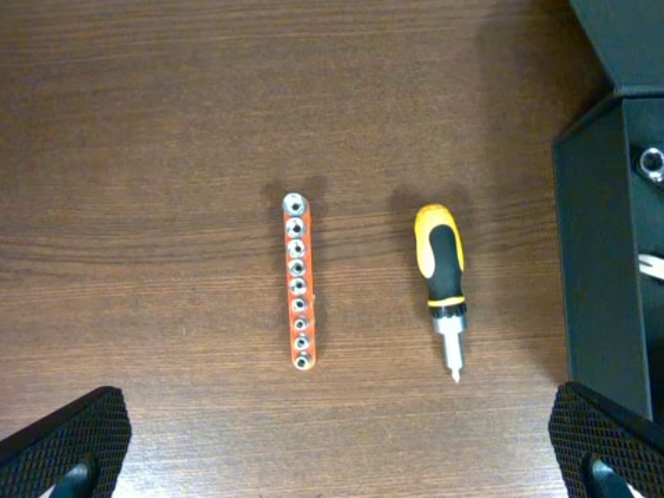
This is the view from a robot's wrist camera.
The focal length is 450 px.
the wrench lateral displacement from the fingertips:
right by 21.8 centimeters
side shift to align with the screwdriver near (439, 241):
right by 6.2 centimeters
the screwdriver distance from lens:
28.9 centimeters
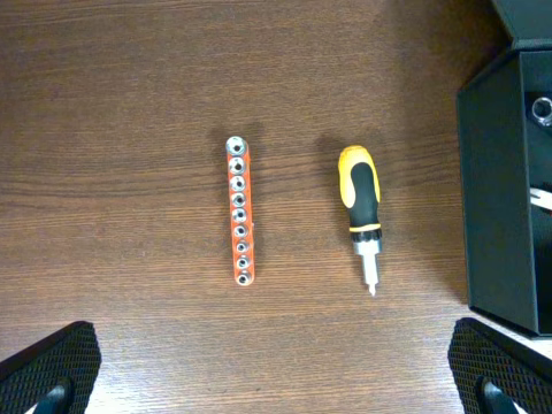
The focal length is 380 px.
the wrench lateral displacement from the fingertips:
right by 21.8 centimeters
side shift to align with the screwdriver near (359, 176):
right by 6.3 centimeters
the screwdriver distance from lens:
28.3 centimeters
